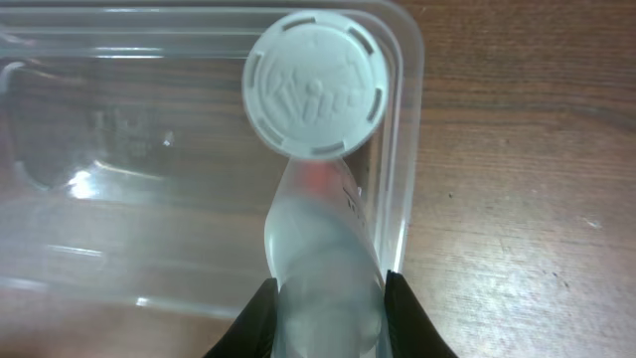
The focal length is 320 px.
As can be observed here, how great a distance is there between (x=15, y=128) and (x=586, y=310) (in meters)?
0.451

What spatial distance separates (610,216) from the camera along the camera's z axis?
204 millimetres

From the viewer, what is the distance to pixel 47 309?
0.986 feet

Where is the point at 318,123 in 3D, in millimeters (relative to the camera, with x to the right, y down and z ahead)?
(1, -13, 76)

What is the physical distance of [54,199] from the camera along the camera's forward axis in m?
0.268

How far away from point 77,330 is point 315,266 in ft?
1.093

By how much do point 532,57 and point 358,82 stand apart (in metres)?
0.173

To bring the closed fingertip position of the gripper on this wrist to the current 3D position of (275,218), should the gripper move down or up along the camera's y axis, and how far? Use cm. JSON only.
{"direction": "up", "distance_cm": 2.1}

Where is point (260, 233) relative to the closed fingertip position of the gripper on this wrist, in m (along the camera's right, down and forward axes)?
(-0.041, 0.007, 0.151)

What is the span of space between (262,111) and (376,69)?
0.028 metres

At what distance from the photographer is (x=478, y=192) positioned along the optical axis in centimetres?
21.3

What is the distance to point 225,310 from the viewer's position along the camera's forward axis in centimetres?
26.9

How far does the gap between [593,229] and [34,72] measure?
0.412 meters

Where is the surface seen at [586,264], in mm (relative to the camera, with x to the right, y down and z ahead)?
(182, 58, 213)

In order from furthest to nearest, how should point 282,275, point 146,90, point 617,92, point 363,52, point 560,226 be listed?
point 146,90 > point 560,226 > point 617,92 > point 282,275 > point 363,52

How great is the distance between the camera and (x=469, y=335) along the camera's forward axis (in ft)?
0.785

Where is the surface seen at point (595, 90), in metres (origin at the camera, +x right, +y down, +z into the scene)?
(0.166, -0.051, 0.188)

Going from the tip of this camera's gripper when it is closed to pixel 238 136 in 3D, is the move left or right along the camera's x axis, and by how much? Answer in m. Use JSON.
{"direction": "left", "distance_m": 0.054}

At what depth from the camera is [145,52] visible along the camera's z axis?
0.739ft

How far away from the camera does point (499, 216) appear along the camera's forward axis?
215 mm

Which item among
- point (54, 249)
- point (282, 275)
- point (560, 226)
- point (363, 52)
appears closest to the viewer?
point (363, 52)

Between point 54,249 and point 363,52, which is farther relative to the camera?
point 54,249

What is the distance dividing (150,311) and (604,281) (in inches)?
13.74

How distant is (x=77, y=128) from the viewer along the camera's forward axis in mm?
249

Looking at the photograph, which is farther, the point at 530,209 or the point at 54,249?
the point at 54,249

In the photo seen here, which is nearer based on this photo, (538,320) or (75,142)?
(538,320)

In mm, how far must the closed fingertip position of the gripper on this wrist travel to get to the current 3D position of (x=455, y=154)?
155
